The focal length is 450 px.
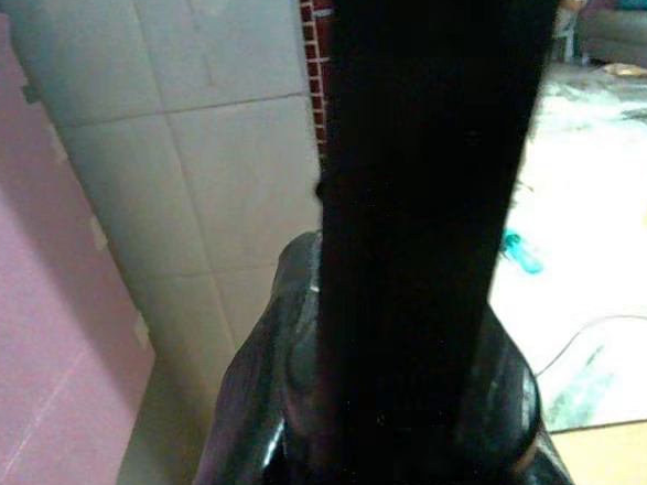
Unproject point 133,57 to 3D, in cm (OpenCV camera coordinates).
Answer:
(-23.1, -22.5, 54.9)

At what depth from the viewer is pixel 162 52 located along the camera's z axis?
0.547 meters

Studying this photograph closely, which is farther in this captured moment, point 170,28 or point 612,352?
point 612,352

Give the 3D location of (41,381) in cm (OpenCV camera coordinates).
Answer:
(-23.4, 11.6, 36.9)

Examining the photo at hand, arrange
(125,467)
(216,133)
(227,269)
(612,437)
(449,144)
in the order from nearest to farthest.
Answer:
(449,144) → (125,467) → (216,133) → (227,269) → (612,437)

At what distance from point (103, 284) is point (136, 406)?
148 mm

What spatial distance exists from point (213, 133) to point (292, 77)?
0.129 meters

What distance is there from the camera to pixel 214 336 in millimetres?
778

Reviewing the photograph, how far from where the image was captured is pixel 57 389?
388 millimetres

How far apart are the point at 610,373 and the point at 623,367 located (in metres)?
0.041

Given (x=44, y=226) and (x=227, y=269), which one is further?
(x=227, y=269)

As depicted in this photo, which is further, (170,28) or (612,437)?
(612,437)

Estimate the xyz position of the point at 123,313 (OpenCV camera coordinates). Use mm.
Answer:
(-242, 86, 543)

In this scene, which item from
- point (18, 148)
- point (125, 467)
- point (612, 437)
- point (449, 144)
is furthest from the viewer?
point (612, 437)

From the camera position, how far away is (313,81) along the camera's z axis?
566 mm

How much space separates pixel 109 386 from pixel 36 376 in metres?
0.120

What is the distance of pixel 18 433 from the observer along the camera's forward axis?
332mm

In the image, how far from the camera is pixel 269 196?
0.648m

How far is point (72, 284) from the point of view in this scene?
44.3cm

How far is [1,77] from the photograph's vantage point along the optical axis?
0.405m

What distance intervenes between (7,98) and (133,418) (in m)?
0.355

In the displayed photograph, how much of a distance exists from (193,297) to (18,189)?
1.221 ft

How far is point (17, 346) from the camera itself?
34.8cm
